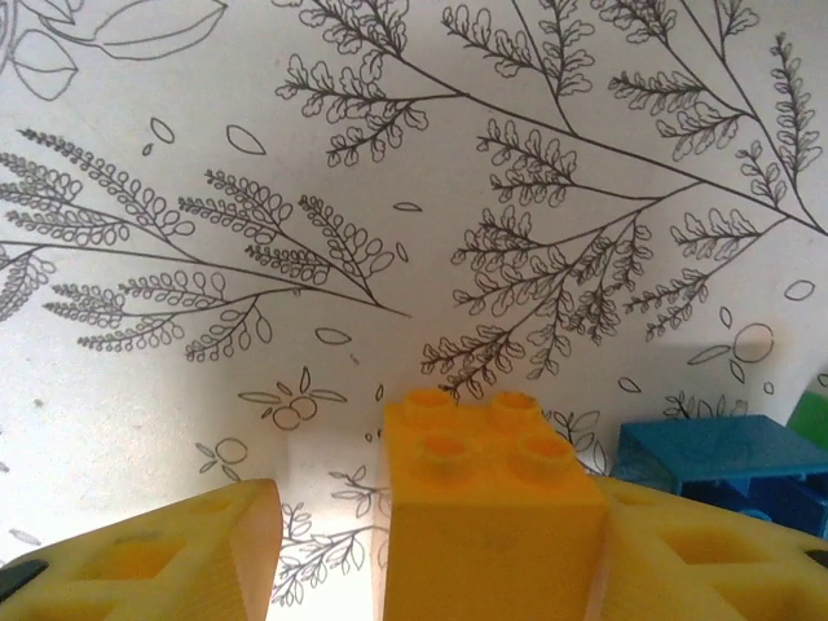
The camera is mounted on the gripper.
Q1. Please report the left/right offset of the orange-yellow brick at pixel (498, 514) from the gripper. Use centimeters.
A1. 1.0 cm to the right

